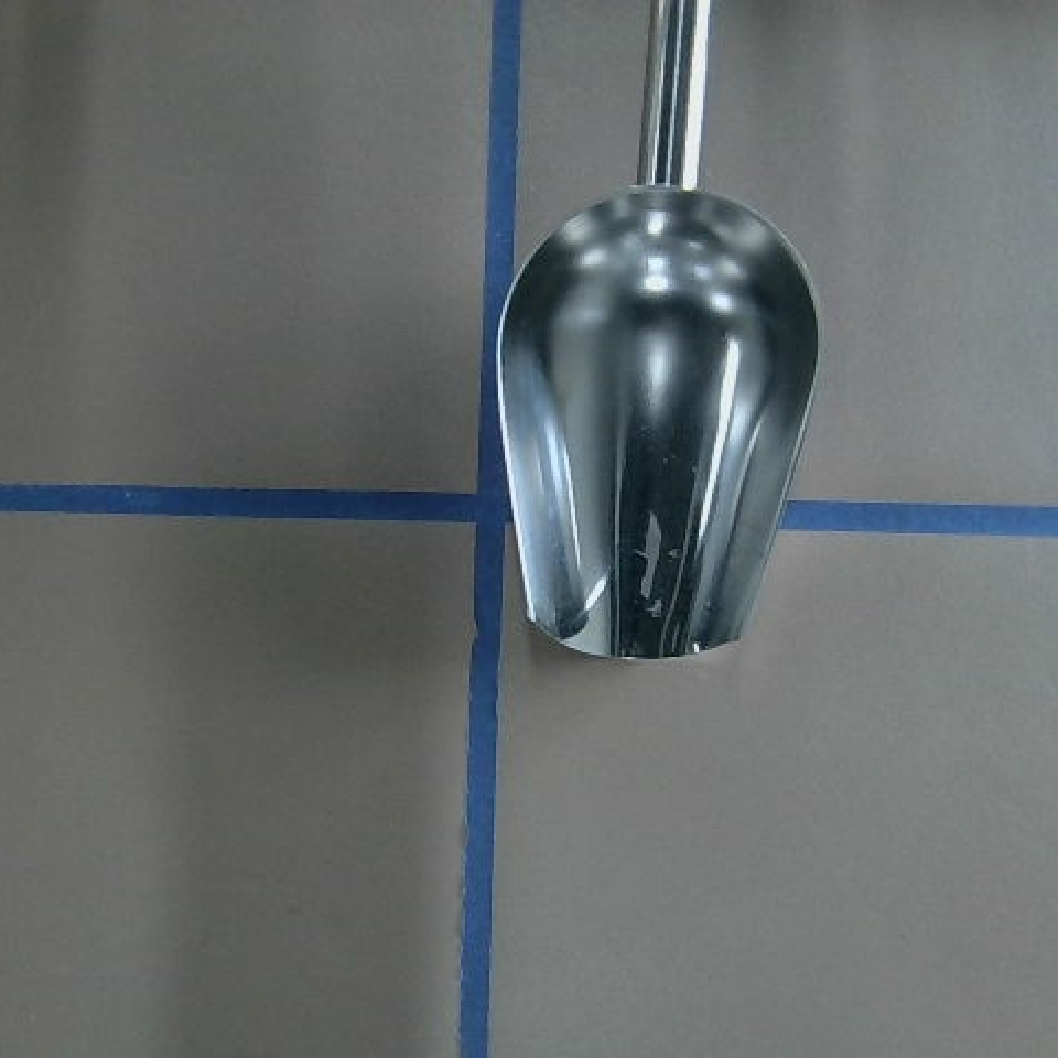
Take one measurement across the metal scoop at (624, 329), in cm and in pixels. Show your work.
Actual size: about 9.4 cm
Edge pixels: (501, 329), (816, 329)
Apparent size = 816 - 501 = 315 px
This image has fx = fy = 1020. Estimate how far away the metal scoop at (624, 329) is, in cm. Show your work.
Distance = focal length * actual size / apparent size = 1020 * 9.4 / 315 = 30.4 cm
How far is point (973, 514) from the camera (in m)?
0.342
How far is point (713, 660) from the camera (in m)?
0.344
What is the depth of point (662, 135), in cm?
30.3
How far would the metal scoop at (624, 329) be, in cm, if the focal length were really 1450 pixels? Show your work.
Distance = focal length * actual size / apparent size = 1450 * 9.4 / 315 = 43.3 cm
